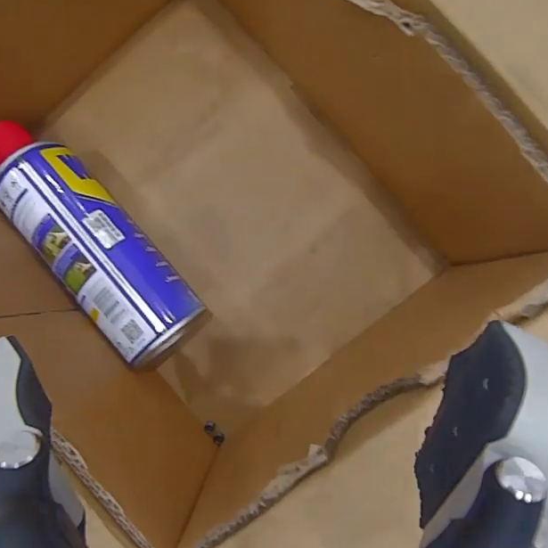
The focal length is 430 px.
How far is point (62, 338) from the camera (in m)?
0.244
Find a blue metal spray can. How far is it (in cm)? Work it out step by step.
Location: (98, 247)
Opposite edges: (48, 265), (118, 206)
Size in the image = √((118 - 48)² + (265 - 206)²) = 92 px
Real size ≈ 6.0 cm
Distance = focal length × real size / size in the image = 430 × 6.0 / 92 = 28.0 cm
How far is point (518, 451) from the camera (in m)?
0.073
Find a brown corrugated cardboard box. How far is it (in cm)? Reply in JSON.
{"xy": [422, 43], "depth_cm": 16.3}
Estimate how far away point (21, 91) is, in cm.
29.1
